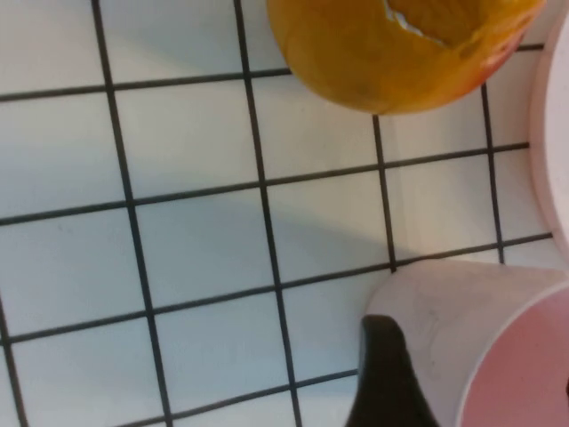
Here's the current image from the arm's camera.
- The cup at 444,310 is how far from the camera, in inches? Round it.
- 6 inches
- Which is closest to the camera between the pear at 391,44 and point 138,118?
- the pear at 391,44
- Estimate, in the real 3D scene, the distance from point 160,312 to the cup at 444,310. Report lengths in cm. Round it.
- 10 centimetres
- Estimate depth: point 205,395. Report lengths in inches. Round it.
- 8 inches
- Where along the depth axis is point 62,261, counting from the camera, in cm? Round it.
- 19 centimetres
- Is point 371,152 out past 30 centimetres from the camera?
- no
